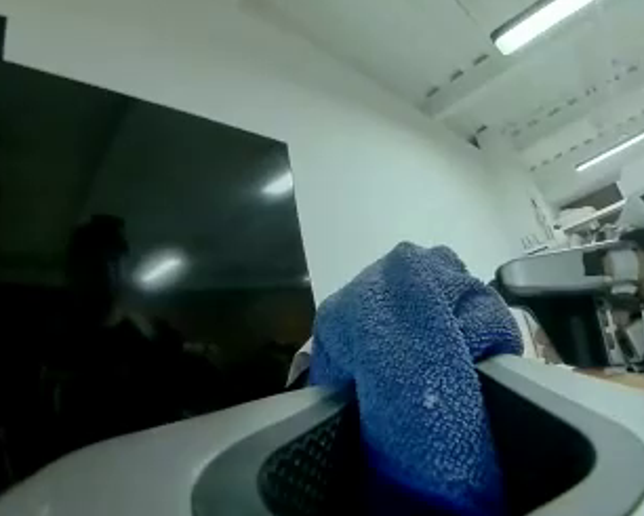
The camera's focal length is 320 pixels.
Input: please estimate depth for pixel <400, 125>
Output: about 73 inches
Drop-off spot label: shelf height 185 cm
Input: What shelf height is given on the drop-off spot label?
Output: 185 cm
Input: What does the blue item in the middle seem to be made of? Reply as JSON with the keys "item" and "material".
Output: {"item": "blue cloth", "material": "fluffy towel-like fabric"}
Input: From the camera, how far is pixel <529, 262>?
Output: about 8 inches
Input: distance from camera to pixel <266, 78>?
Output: about 48 inches
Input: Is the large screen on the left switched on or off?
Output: The large screen looks switched off, as it is dark and only shows reflections.
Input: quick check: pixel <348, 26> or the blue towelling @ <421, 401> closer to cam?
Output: the blue towelling @ <421, 401>
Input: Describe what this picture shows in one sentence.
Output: A fluffy blue cloth hangs over a gripper in a white room, with a large dark screen on the left and strip lights on the ceiling.
